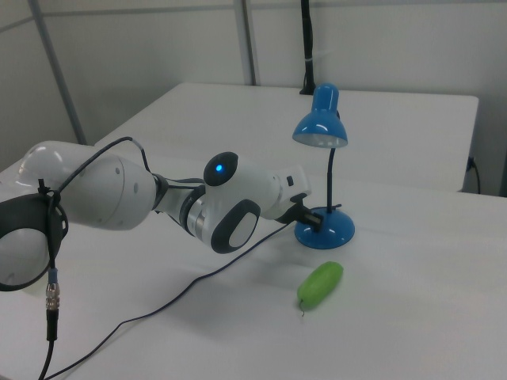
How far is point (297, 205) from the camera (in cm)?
95.5
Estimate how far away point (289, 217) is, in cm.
95.4
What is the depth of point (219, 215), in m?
0.827
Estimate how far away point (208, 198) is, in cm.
83.2
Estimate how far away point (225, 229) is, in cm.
82.7
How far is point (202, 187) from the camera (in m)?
0.908
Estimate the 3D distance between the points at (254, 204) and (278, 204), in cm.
6.4
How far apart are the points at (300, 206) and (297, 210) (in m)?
0.013
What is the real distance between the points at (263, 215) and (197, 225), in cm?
13.4
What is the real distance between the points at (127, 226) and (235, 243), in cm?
21.9
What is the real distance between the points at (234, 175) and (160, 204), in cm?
15.5
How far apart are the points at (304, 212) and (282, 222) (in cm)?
5.0
